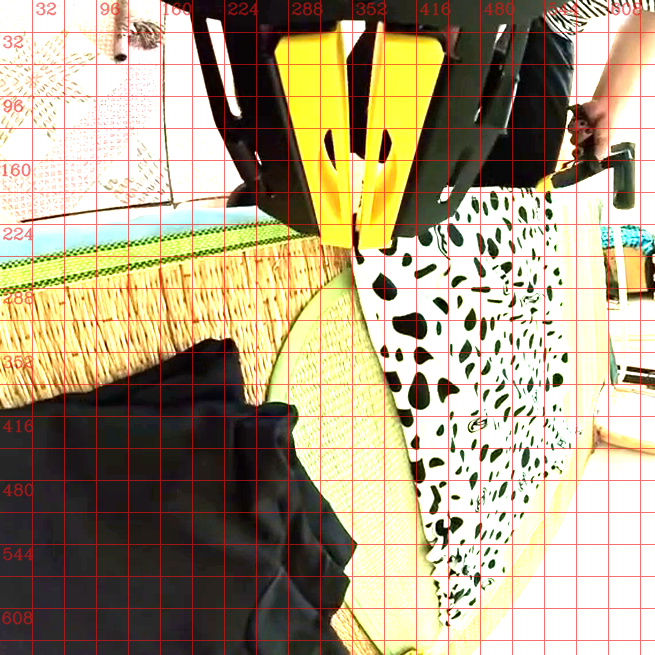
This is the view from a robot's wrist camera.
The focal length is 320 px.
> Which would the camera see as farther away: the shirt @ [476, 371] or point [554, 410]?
Point [554, 410]
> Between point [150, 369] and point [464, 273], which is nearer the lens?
Point [150, 369]
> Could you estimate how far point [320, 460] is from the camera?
8.2 inches
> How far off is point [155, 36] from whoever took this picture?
17.9 inches
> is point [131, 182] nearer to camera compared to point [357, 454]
Nope
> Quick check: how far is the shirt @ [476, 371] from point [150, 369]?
10.7 inches
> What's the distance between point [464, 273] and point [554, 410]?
16.5 inches
